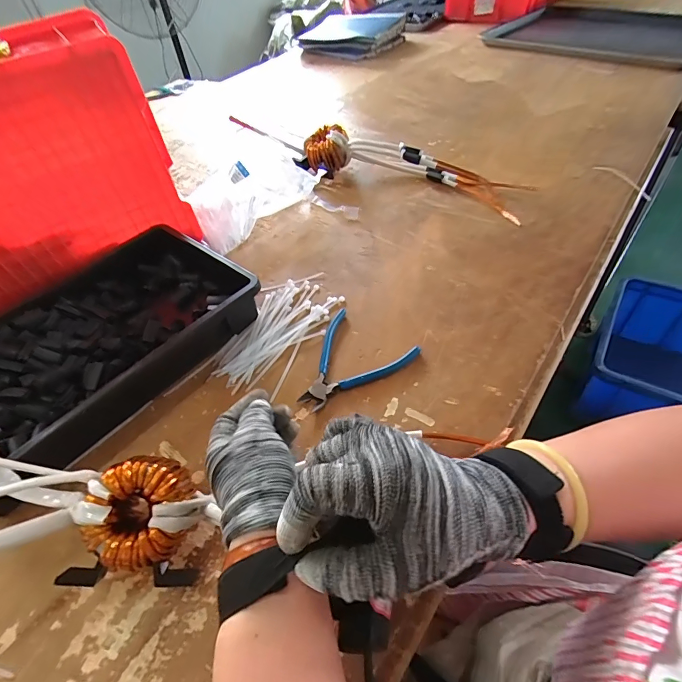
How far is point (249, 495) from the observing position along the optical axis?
0.815 feet

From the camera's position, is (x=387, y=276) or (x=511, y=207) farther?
(x=511, y=207)

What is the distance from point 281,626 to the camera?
0.21 m

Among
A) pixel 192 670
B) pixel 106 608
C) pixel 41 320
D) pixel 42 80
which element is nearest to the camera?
pixel 192 670

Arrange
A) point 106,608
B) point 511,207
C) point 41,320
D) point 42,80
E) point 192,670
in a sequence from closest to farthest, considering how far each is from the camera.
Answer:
point 192,670 → point 106,608 → point 42,80 → point 41,320 → point 511,207

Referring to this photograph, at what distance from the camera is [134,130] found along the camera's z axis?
1.705ft

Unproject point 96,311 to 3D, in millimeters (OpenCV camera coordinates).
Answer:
(-332, -40, 537)

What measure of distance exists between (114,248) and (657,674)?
704 mm

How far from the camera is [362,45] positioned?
3.929ft

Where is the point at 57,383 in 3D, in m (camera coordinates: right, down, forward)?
(-0.327, 0.049, 0.457)

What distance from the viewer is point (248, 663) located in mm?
197

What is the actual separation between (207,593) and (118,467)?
0.13 meters

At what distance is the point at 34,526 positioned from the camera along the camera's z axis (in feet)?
0.99

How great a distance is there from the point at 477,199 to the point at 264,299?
393 millimetres

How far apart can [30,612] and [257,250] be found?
0.50 meters

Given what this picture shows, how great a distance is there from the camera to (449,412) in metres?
0.41

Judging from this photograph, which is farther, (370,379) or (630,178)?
(630,178)

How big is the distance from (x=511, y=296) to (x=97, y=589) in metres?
0.54

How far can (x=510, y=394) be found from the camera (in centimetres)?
42.2

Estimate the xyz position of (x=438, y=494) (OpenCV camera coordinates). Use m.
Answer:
(0.051, 0.080, 0.206)

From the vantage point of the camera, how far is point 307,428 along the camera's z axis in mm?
420

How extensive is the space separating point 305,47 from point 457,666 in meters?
1.60
